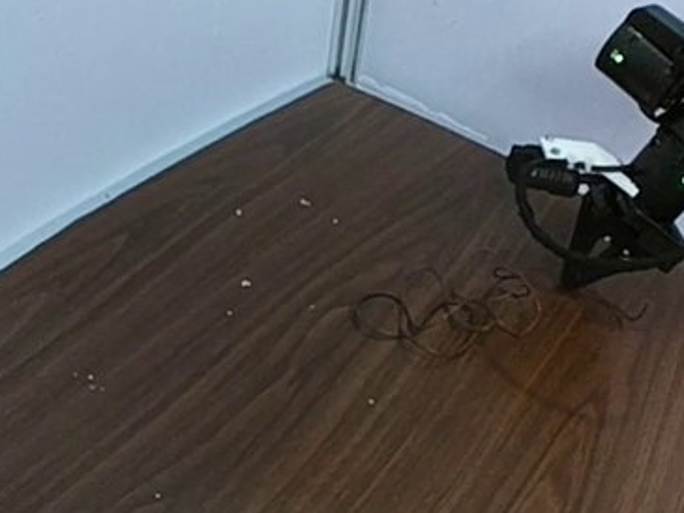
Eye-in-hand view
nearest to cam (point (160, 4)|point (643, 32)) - Point (643, 32).
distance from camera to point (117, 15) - 0.481 meters.
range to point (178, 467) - 0.352 meters.
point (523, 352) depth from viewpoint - 0.448 meters.
